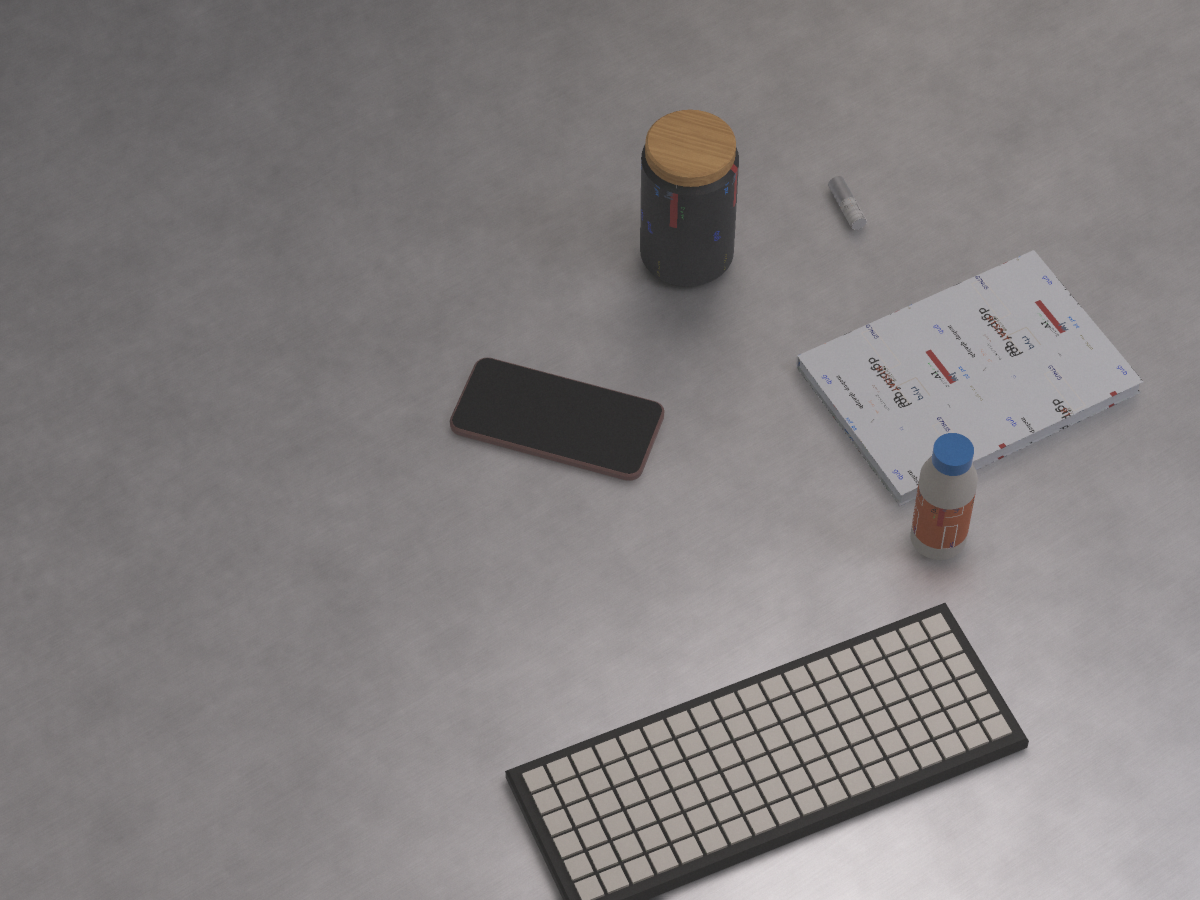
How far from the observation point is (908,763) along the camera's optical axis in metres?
1.953

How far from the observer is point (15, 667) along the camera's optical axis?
2023 millimetres

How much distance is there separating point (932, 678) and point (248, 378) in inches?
23.72

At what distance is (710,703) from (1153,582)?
0.360 metres

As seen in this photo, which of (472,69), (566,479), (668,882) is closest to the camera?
(668,882)

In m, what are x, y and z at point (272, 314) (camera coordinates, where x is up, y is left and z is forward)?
(0.111, 0.268, 2.217)

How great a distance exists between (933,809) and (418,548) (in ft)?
1.449

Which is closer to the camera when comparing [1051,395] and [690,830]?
[690,830]

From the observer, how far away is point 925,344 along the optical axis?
7.142ft

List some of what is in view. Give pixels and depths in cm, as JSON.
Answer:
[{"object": "battery", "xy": [847, 203], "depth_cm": 226.6}, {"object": "phone", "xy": [557, 418], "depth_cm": 214.4}]

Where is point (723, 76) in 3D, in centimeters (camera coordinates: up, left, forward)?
(32.6, -10.8, 236.9)

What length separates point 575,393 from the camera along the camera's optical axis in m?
2.159

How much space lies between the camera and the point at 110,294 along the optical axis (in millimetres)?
2230

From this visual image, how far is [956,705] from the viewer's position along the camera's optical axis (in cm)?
198.4

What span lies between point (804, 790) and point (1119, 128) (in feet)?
2.348

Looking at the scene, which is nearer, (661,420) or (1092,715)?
(1092,715)

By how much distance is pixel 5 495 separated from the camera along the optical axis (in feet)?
6.934

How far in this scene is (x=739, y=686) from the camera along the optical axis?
1.994 metres
